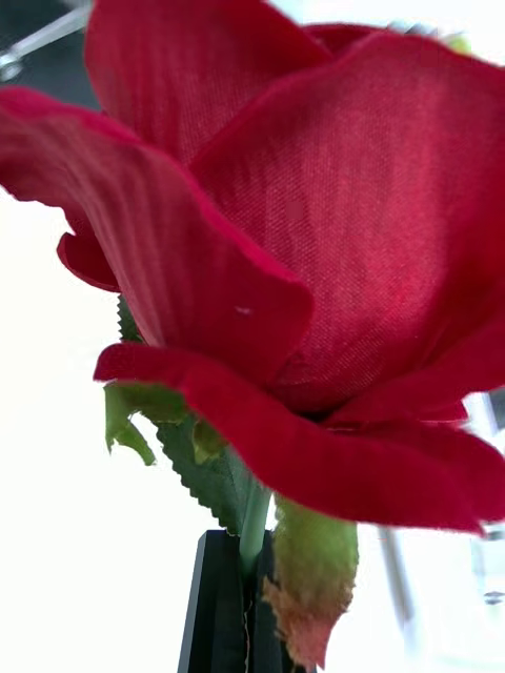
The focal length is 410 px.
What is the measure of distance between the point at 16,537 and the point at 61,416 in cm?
8.2

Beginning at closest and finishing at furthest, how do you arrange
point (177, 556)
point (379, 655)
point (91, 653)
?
point (91, 653) → point (177, 556) → point (379, 655)

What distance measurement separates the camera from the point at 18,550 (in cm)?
26.1

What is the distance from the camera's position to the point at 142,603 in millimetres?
310

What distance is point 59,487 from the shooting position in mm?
290

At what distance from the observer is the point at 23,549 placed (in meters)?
0.263

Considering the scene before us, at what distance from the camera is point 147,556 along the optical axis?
32.3cm

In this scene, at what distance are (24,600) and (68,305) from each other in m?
0.206

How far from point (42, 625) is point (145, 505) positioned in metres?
0.100

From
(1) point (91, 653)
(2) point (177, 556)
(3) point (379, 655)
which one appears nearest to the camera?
(1) point (91, 653)

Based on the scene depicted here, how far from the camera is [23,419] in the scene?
0.932ft

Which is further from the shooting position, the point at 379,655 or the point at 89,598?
the point at 379,655

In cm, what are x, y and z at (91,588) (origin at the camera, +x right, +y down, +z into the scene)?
(-11.2, 17.6, 28.6)

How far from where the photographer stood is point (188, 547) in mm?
353

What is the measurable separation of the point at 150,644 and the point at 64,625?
0.241 feet

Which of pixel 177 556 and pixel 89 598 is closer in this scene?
pixel 89 598

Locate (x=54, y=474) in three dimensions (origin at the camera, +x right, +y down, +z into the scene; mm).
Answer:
(-138, 97, 289)

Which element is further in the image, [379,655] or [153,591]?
[379,655]

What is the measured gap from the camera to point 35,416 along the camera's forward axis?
290 millimetres

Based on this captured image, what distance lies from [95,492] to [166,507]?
0.221 feet

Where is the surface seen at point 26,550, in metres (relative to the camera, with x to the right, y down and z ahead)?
(-0.145, 0.139, 0.264)

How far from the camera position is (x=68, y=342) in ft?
1.062

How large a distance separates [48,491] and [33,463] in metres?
0.023
